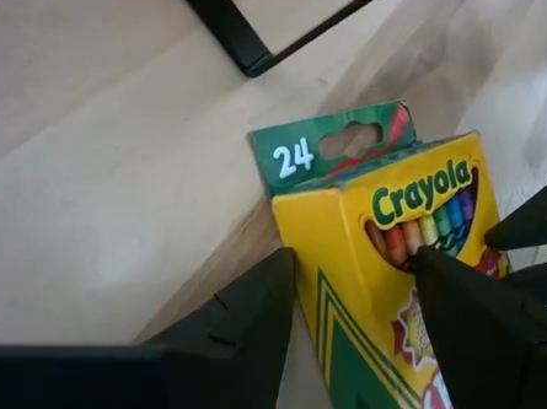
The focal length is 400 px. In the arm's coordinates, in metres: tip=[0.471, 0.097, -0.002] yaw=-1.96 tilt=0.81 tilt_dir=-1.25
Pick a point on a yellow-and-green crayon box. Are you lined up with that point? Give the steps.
Yellow-and-green crayon box: pixel (390, 200)
Going straight down, the gripper lands at: (358, 260)
Gap right in the image ≈ -0.002 m
Gap up in the image ≈ 0.014 m
Image right, in the arm's axes = (cos(yaw), sin(yaw)) = (cos(-1.96), sin(-1.96)) = (-0.379, -0.925)
Image up, in the arm's axes = (-sin(yaw), cos(yaw)) = (0.925, -0.379)
Move = gap right · image right + gap up · image up = -0.002 · (-0.379, -0.925) + 0.014 · (0.925, -0.379) = (0.014, -0.003) m
New position = tip + move = (0.471, 0.097) + (0.014, -0.003) = (0.485, 0.094) m
Distance to move = √(0.014² + (-0.003)²) = 0.014 m
Lined up (within 0.02 m)? 0.014 < 0.02, so yes
